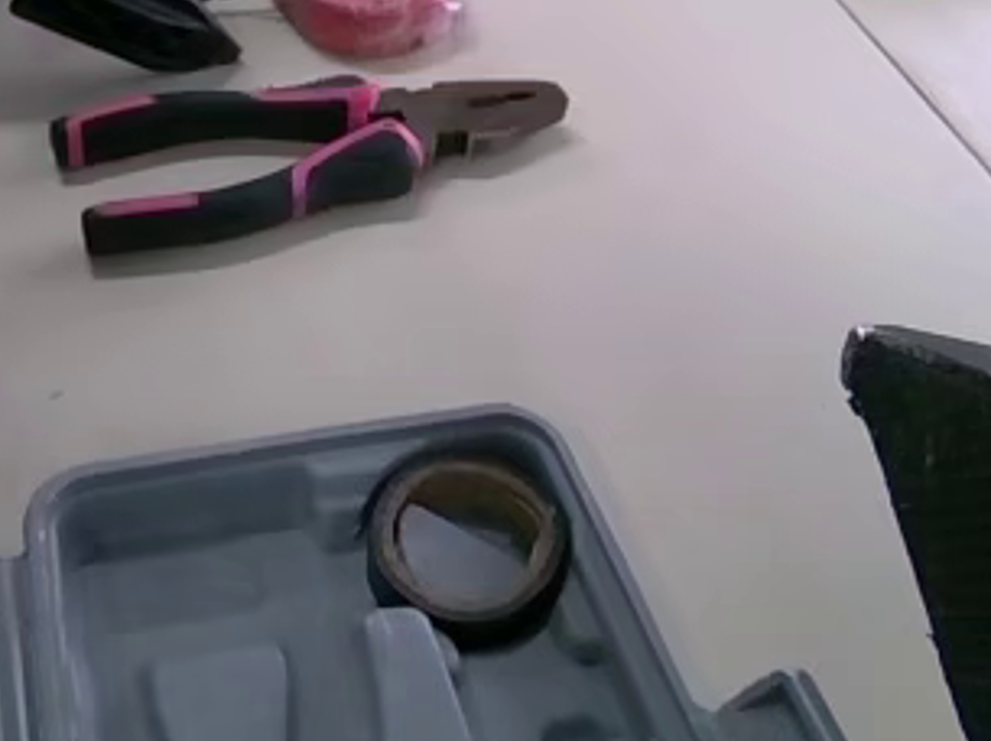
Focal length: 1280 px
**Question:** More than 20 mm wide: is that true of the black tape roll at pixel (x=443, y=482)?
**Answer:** yes

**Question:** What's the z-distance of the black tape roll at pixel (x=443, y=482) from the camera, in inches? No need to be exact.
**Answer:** ~11 in

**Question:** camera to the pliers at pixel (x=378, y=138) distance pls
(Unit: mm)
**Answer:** ~362 mm

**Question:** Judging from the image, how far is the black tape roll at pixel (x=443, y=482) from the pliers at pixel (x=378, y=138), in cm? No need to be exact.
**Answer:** ~12 cm

